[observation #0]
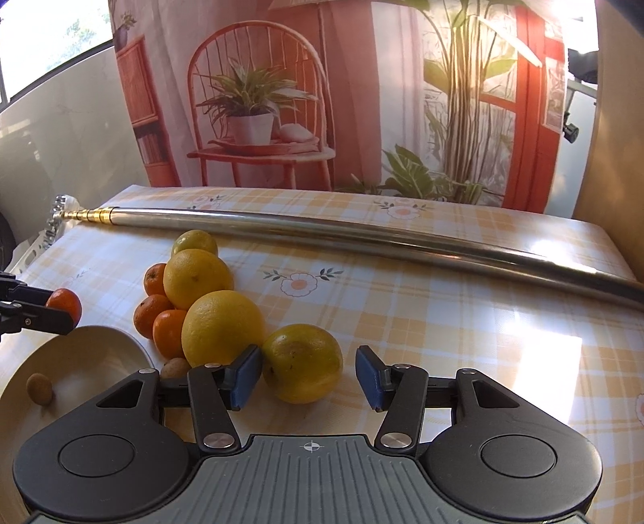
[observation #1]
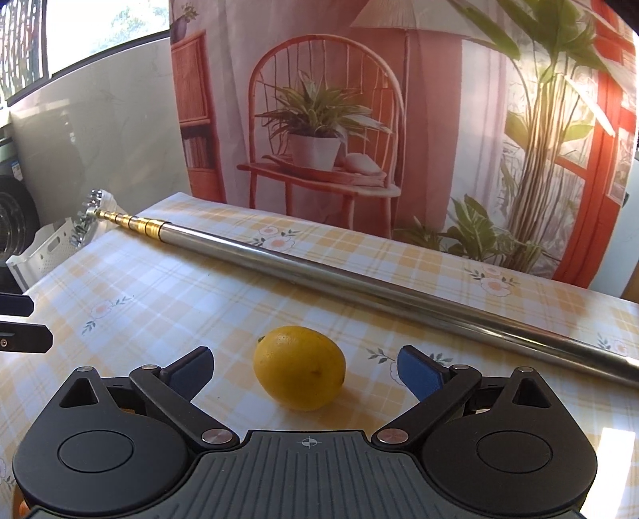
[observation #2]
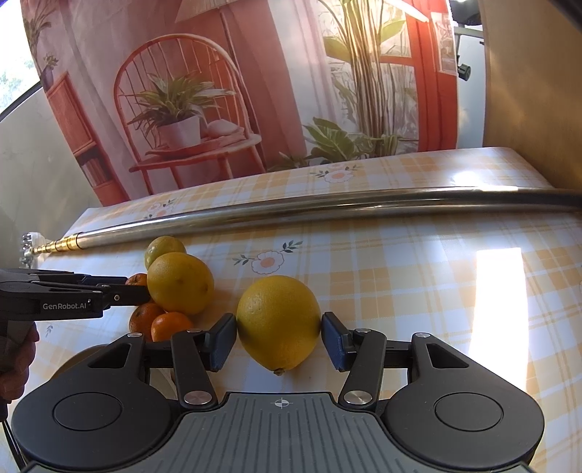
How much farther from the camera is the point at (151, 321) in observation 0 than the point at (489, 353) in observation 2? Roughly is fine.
0.07m.

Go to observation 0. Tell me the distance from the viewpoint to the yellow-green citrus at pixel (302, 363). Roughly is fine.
0.13m.

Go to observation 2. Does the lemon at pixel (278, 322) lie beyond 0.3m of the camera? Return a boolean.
False

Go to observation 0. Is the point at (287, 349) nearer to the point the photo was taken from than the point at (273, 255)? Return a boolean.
True

